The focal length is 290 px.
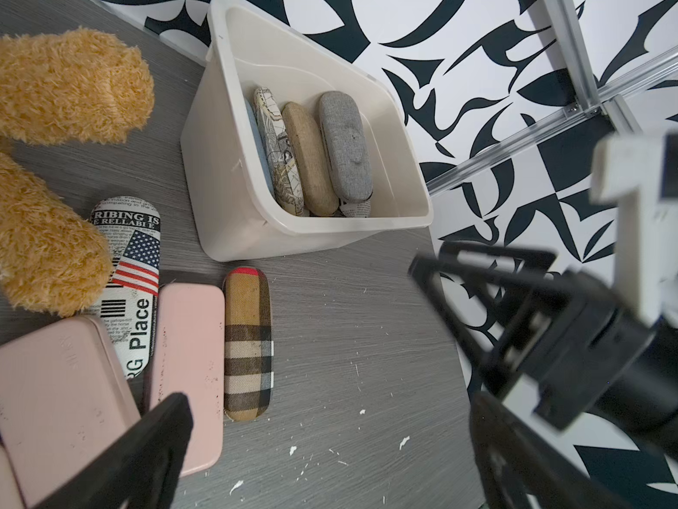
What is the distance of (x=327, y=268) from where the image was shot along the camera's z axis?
0.50 m

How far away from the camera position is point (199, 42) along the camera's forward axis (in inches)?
17.16

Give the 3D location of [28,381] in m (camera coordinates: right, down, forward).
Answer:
(-0.224, 0.085, 0.197)

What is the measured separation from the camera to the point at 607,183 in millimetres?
150

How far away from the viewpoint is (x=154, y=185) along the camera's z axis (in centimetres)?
33.0

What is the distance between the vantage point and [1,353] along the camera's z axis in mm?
195

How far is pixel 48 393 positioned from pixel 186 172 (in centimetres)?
24.6

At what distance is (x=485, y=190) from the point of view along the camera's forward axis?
84.7 cm

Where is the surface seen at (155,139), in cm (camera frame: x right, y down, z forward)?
(-23.1, -13.6, 34.6)

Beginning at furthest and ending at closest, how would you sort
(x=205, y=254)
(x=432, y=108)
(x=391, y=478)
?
(x=432, y=108)
(x=391, y=478)
(x=205, y=254)

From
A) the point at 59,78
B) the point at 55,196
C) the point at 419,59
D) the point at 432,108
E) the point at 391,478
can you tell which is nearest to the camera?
the point at 59,78

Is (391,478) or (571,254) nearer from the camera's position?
(391,478)

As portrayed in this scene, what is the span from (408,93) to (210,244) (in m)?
0.51

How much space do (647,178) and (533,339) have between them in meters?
0.09

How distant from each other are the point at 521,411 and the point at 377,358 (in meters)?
0.39

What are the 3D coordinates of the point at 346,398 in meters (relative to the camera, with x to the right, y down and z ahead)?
(0.010, 0.205, 0.452)

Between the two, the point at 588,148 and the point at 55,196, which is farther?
the point at 588,148

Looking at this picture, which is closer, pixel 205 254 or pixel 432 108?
pixel 205 254

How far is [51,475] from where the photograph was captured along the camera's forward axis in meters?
0.19

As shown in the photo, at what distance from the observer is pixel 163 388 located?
25.5 centimetres

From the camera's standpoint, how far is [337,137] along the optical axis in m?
0.37

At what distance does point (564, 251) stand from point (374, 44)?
23.81 inches

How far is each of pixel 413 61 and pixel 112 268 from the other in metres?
0.58
